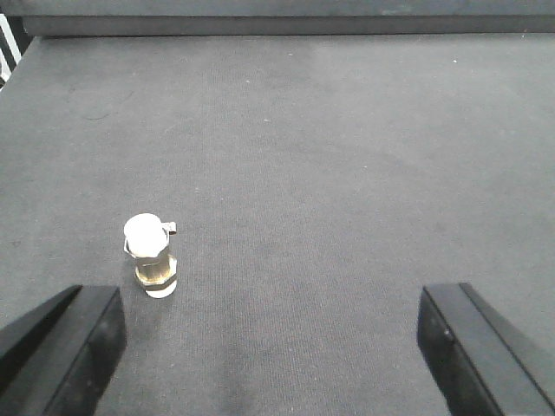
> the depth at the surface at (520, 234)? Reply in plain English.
The distance from the camera to the surface at (520, 234) is 20.6in.
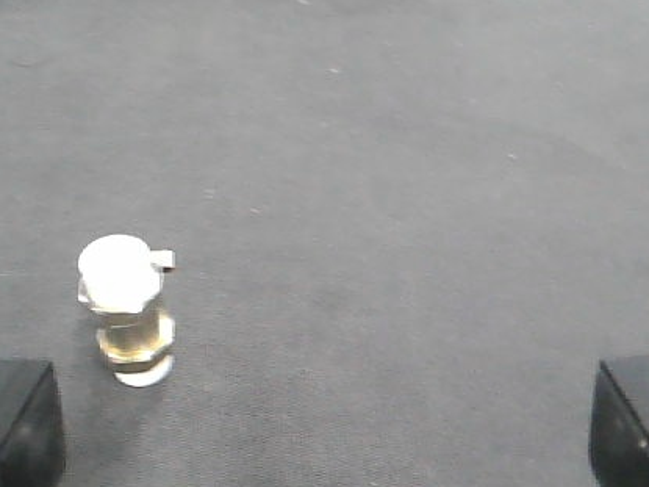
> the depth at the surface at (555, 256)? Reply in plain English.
The distance from the camera to the surface at (555, 256) is 21.1in.
